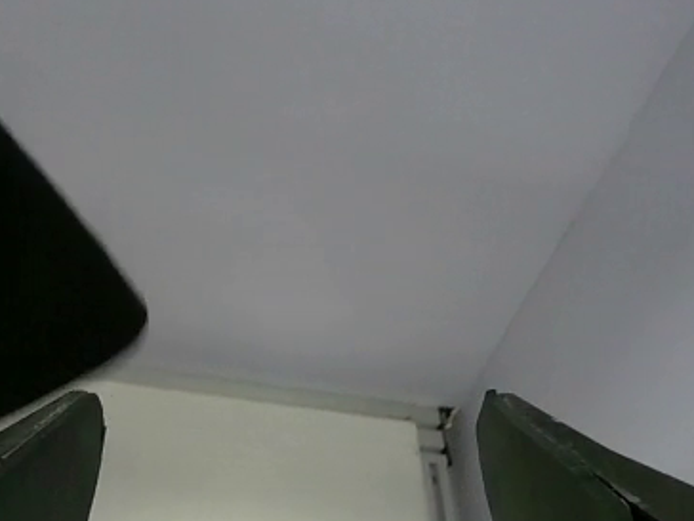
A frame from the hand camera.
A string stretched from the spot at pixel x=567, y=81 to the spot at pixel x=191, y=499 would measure 0.45 m.
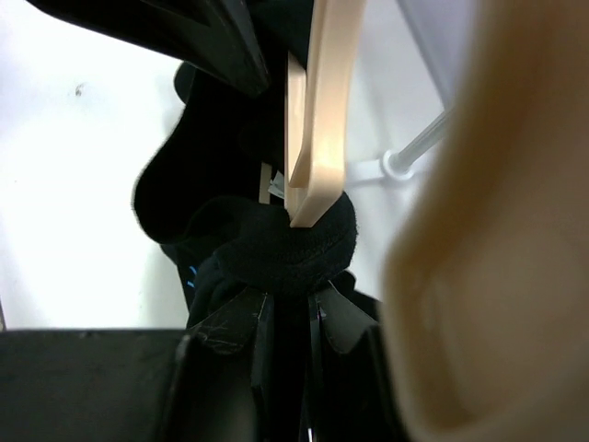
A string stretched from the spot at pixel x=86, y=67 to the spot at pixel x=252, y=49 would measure 0.50 m.
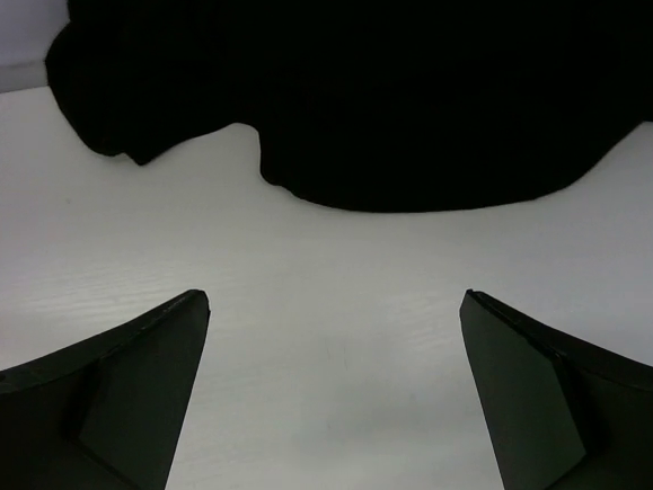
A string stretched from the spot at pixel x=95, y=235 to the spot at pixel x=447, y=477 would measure 0.28 m.
